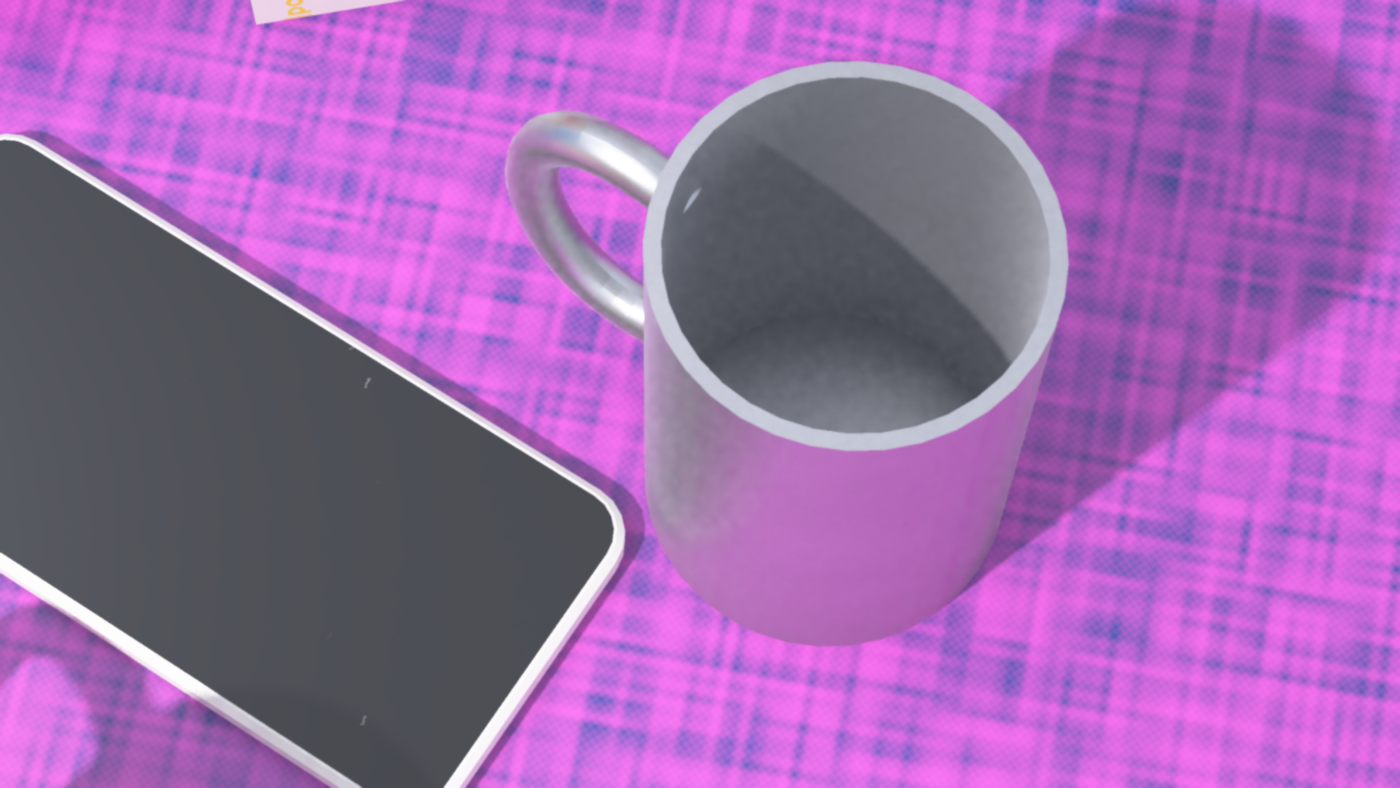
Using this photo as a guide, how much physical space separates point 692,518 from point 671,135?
0.105 m

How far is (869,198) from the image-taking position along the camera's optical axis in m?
0.625

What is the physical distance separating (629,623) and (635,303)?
0.062 meters

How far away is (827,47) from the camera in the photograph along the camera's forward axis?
2.306 feet

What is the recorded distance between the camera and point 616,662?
654mm

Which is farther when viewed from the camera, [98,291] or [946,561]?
[98,291]

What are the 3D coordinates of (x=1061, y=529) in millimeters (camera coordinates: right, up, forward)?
(71, -26, 665)

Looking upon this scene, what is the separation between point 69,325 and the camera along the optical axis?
669 mm

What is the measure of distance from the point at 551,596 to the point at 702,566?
0.031 m

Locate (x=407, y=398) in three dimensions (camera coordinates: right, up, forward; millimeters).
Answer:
(-57, -1, 664)

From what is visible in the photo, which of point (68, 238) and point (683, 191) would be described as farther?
point (68, 238)

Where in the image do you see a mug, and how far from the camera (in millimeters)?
[826,318], 676 millimeters

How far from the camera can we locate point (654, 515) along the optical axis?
25.85 inches

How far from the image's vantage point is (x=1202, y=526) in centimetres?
66.6

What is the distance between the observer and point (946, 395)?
671 millimetres

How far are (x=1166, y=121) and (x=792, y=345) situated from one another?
0.093 meters

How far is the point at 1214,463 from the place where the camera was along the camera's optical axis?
67.0 cm
